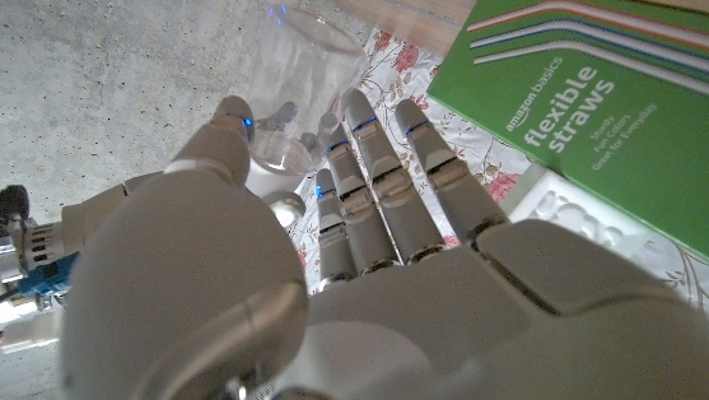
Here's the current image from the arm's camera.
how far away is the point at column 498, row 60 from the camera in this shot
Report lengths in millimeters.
181
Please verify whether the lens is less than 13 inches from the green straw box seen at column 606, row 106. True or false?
true
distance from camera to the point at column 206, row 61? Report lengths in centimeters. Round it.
62
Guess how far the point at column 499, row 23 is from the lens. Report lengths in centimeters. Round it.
18
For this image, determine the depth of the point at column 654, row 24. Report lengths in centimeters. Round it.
14
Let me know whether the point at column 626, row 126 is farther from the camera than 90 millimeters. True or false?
true
